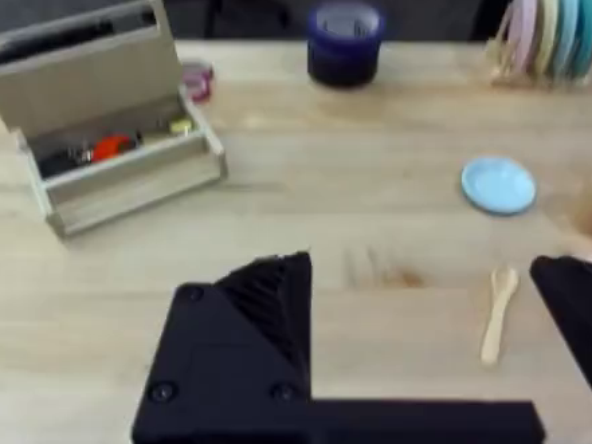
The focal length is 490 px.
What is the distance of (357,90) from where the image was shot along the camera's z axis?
642mm

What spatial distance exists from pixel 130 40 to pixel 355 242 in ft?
0.995

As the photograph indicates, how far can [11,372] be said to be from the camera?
413 mm

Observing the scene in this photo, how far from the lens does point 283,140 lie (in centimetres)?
58.5

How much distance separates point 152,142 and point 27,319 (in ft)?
0.731

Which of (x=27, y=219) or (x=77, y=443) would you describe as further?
(x=27, y=219)

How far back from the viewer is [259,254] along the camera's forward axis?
0.484m

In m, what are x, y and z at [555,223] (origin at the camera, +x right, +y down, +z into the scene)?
(0.274, 0.001, 0.508)

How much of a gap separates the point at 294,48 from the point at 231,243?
1.116 ft

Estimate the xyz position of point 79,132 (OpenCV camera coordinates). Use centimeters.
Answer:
(-23.4, -9.7, 54.0)

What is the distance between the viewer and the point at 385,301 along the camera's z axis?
0.452 metres

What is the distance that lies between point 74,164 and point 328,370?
0.346 meters

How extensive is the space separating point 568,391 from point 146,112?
1.660 ft

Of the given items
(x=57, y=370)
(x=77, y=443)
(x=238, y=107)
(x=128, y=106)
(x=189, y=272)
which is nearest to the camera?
(x=77, y=443)

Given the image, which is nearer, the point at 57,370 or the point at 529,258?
the point at 57,370

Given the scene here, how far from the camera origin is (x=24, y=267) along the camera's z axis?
47.5 cm

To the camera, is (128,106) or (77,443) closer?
(77,443)

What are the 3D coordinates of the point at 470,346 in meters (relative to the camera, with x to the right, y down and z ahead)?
(0.154, 0.110, 0.425)

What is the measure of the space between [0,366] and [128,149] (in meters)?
0.241

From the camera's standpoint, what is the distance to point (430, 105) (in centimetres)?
62.5

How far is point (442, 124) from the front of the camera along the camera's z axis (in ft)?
1.978

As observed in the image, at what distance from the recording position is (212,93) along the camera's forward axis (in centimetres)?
63.7

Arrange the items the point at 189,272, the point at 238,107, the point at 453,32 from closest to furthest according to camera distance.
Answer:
the point at 189,272
the point at 238,107
the point at 453,32
